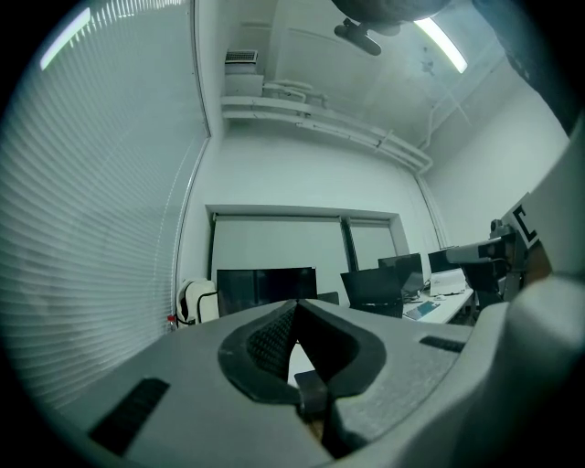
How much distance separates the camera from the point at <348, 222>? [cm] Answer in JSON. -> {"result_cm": 154.2}
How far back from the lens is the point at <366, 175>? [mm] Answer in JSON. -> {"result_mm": 1686}
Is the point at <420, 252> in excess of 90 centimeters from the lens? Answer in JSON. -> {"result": true}
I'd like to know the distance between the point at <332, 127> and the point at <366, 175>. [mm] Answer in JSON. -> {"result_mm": 779}
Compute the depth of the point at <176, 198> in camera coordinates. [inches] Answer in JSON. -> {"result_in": 27.3}
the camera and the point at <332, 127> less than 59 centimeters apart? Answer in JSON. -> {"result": false}
